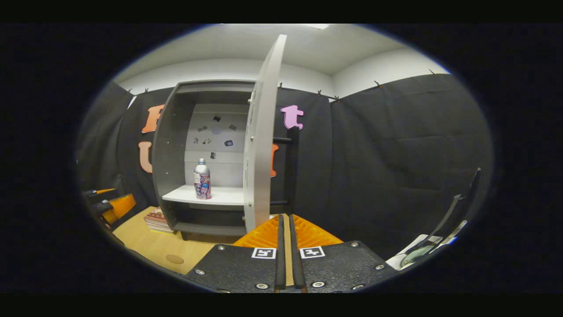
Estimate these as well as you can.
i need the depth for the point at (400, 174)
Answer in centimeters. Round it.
approximately 64cm
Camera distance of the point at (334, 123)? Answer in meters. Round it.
approximately 1.22m
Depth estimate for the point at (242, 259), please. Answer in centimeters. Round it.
approximately 5cm
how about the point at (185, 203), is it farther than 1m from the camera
nope
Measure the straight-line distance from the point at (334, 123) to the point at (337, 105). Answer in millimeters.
approximately 218mm
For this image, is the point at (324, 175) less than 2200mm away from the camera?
yep
